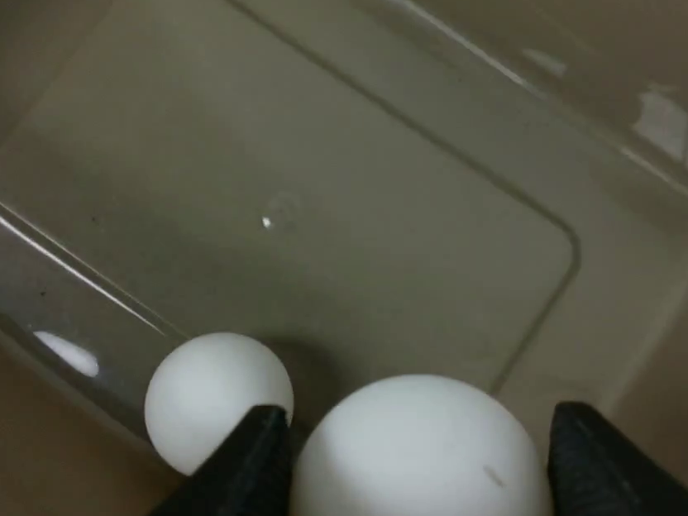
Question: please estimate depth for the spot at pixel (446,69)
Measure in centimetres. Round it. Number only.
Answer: 25

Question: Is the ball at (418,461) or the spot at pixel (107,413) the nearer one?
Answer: ball at (418,461)

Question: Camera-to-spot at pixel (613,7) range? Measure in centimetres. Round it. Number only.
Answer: 20

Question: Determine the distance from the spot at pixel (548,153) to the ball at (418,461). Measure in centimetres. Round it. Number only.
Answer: 16

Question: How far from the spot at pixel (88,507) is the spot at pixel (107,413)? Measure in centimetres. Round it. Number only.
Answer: 4

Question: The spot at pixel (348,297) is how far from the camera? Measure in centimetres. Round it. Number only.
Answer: 24

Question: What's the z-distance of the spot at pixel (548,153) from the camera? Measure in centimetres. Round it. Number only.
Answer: 24

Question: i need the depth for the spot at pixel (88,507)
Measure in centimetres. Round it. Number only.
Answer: 19

